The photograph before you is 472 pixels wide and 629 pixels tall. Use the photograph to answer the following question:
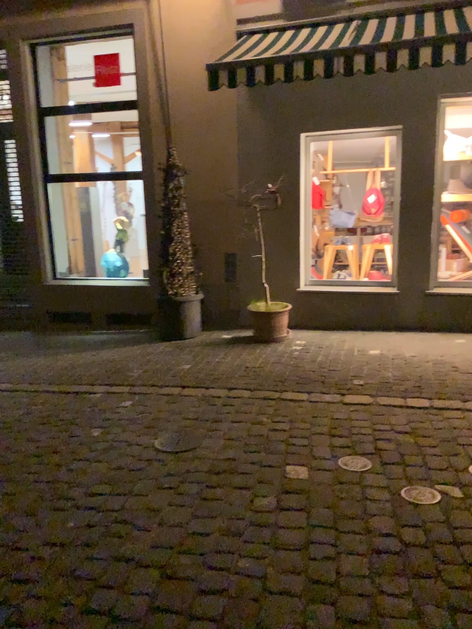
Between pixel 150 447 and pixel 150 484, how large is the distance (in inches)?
19.9

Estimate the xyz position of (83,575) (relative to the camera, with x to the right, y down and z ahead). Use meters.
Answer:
(-0.61, 1.07, 2.08)

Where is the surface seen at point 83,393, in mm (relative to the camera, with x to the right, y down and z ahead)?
(-1310, 740, 4496)

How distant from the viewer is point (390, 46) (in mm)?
4051

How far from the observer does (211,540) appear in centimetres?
228

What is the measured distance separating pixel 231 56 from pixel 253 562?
13.5 feet

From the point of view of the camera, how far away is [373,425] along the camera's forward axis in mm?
3521

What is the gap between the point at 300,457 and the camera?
309 cm

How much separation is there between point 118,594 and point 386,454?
1760 millimetres

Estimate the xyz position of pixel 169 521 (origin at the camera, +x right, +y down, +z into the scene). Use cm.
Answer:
(-31, 101, 245)

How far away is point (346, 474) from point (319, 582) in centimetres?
93

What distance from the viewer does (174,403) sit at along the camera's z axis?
4133 mm

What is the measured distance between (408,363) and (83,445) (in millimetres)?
2864

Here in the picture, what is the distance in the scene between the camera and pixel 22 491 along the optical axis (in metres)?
2.81

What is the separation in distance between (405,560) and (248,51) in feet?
13.5

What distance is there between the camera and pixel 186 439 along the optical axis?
3412 mm

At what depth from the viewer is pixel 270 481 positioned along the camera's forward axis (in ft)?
9.20

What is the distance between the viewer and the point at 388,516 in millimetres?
2438
